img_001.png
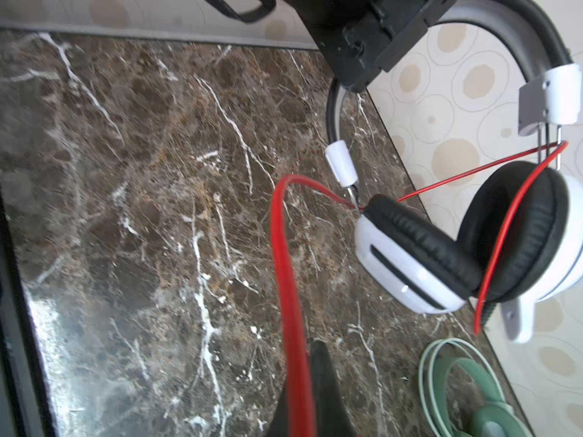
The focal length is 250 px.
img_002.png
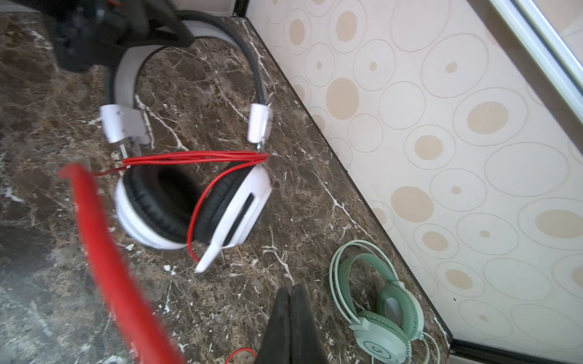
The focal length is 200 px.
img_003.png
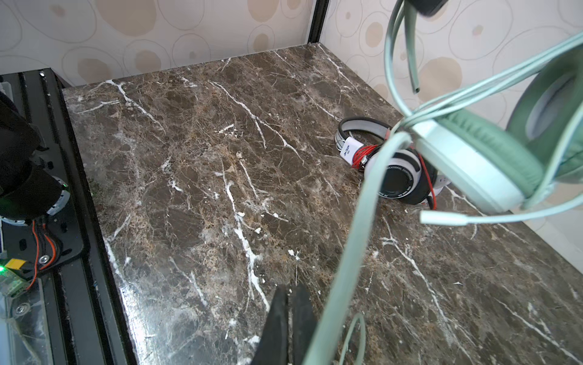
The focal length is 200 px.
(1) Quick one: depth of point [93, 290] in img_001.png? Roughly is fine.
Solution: It's 32 centimeters away.
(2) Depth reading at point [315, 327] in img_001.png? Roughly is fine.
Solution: 41 centimeters.
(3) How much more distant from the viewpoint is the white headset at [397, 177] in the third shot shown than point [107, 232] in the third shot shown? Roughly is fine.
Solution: Just about 7 centimeters.
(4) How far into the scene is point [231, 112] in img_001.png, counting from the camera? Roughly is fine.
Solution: Roughly 47 centimeters from the viewpoint.
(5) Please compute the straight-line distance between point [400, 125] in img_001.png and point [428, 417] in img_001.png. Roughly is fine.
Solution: Best guess: 60 centimeters.
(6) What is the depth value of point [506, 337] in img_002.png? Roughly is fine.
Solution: About 52 centimeters.
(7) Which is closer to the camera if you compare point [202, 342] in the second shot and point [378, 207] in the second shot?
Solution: Point [202, 342] in the second shot is nearer.
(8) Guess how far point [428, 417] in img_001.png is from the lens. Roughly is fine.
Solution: I'd estimate 41 centimeters.
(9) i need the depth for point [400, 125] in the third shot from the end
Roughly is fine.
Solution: I'd say 63 centimeters.
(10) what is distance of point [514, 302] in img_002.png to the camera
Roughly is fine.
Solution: 48 centimeters.
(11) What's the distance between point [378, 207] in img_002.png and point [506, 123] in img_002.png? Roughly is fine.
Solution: Around 34 centimeters.
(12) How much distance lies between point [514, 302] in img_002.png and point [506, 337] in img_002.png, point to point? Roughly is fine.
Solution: They're about 11 centimeters apart.
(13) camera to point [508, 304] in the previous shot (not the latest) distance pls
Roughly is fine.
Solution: 49 centimeters, roughly.
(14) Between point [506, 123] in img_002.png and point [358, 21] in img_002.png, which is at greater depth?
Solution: That would be point [358, 21] in img_002.png.
